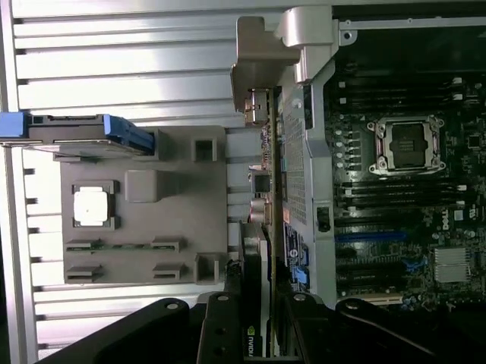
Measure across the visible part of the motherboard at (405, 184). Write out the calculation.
Actual size ≈ 30.7 cm
Opposite edges: (405, 74), (405, 310)
Size in the image = 310 − 74 = 236 px
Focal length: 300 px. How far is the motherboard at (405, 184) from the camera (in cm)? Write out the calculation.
Depth = focal length × actual size / size in the image = 300 × 30.7 / 236 = 39.0 cm
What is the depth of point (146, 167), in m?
0.40
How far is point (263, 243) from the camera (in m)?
0.14
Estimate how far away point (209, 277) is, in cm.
37.1
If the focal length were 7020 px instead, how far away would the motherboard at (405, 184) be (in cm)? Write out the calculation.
Depth = focal length × actual size / size in the image = 7020 × 30.7 / 236 = 913.2 cm
